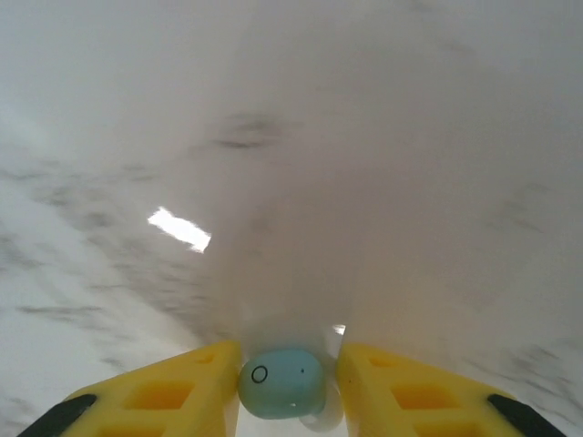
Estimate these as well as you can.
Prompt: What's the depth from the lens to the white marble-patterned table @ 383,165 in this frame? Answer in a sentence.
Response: The camera is 7.5 centimeters from the white marble-patterned table @ 383,165.

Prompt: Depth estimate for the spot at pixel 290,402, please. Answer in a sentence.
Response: I'd estimate 8.8 centimeters.

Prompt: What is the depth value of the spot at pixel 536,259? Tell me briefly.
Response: Roughly 7.7 centimeters from the viewpoint.

